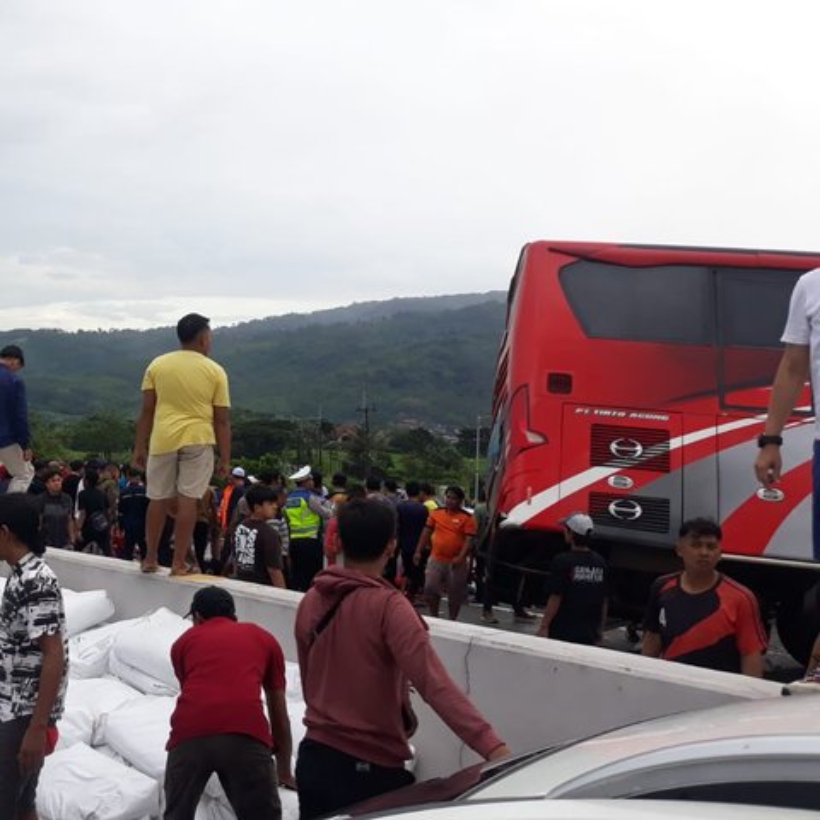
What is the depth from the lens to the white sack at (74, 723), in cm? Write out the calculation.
Opposite edges: (67, 704), (67, 747)
Real size parallel to the image plane ≈ 22.2 cm
Size in pixels = 747 - 704 = 43 px
Focal length ≈ 1120 px
Distance = focal length · real size / size in pixels = 1120 · 22.2 / 43 = 578.2 cm
